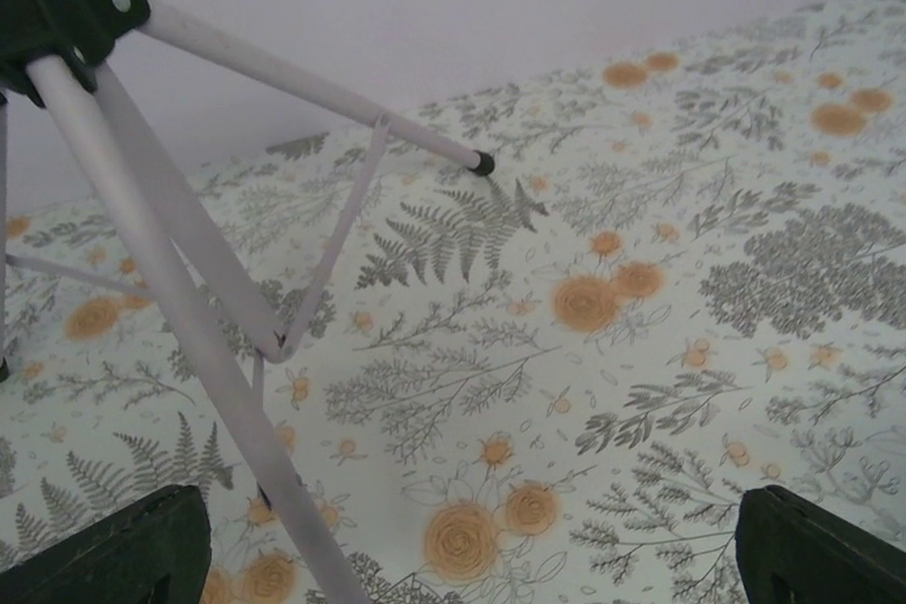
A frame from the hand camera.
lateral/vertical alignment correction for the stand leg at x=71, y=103 11.9 centimetres to the left and 5.7 centimetres up, then it's aligned.
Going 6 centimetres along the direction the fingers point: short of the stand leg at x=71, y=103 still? yes
